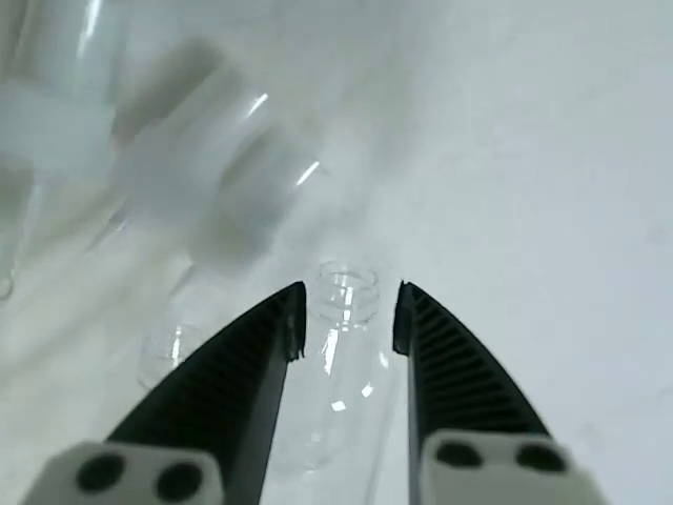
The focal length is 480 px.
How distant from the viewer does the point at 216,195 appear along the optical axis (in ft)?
0.462

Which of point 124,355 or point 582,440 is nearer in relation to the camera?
point 124,355

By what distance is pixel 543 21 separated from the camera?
0.525 feet

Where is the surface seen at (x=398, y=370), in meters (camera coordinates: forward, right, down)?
(0.197, 0.027, 0.052)

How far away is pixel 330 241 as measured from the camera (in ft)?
0.532

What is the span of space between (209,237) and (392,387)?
0.103m

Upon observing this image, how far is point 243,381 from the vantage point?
0.326ft

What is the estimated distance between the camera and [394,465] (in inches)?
8.68

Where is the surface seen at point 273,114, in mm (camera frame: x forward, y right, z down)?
(139, -17, -39)

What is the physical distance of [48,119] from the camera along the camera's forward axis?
0.381 ft

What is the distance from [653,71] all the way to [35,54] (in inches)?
8.25

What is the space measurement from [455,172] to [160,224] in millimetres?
101

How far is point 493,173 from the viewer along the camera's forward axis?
175mm

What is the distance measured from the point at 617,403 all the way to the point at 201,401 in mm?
258

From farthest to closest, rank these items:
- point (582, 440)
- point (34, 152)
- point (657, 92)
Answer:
point (582, 440), point (657, 92), point (34, 152)

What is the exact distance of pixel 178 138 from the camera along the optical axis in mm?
132

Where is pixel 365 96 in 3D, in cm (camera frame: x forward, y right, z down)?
(14.7, 1.0, -4.6)

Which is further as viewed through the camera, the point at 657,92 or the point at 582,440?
the point at 582,440

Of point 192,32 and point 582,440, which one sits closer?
point 192,32

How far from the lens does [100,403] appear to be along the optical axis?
6.23 inches

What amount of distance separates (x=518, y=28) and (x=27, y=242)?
0.536 feet

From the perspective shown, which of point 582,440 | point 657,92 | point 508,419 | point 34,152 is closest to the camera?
point 508,419
